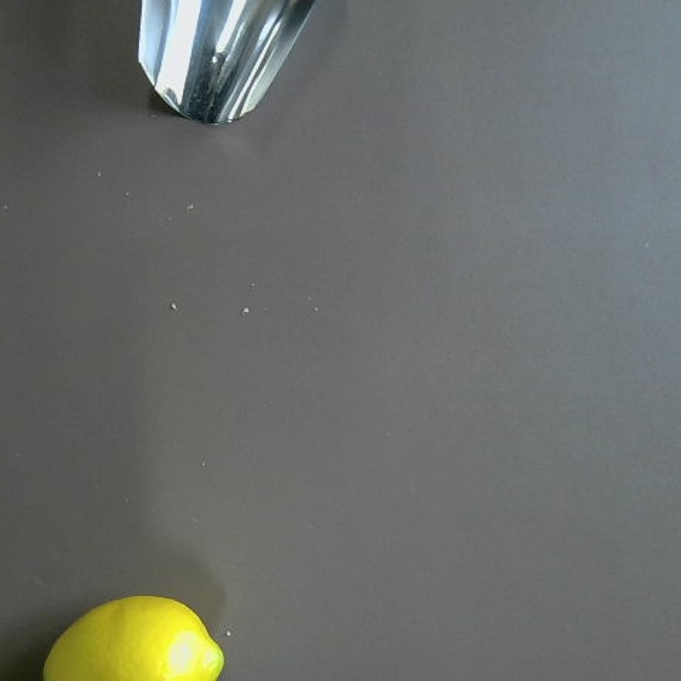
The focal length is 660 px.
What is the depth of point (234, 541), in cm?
36.2
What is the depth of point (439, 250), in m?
0.360
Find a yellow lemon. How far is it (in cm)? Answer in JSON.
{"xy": [139, 646], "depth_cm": 31.5}
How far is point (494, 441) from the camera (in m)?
0.361
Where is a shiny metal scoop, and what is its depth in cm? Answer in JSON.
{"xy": [219, 58], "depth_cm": 34.0}
